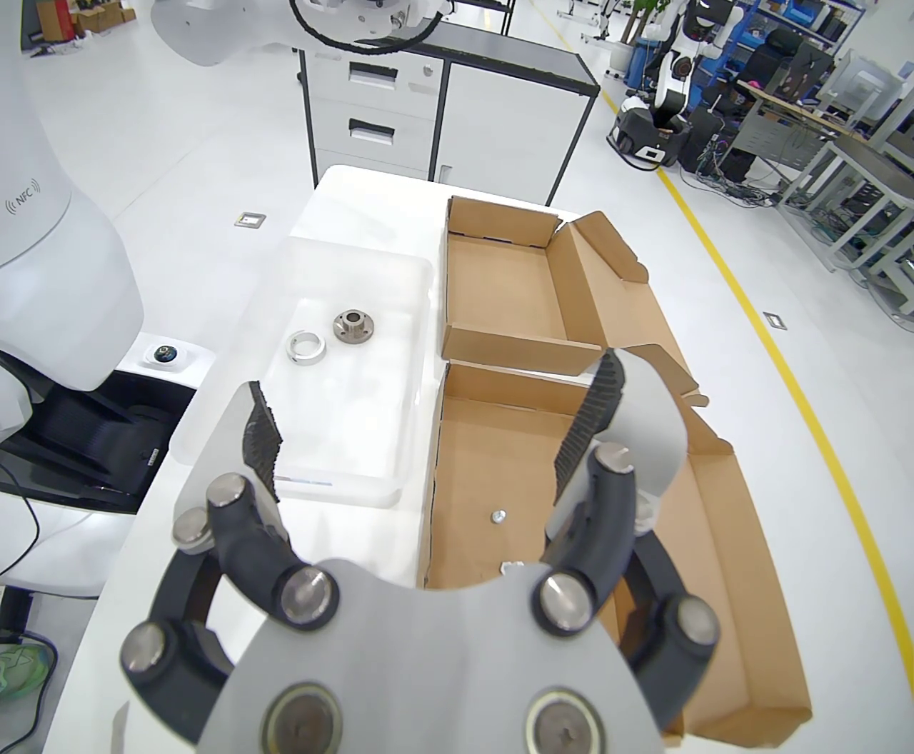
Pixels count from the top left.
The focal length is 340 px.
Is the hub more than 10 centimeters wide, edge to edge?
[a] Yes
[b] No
b
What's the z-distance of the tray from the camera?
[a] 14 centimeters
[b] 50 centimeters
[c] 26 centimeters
b
